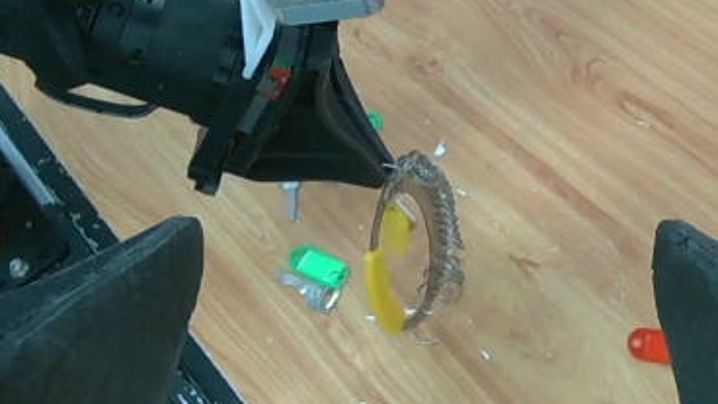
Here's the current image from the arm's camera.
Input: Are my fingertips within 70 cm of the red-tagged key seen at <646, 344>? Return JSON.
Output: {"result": true}
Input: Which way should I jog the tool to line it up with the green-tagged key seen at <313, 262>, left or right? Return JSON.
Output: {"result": "left"}
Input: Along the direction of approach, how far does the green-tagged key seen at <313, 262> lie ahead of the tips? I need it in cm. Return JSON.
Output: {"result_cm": 20.6}
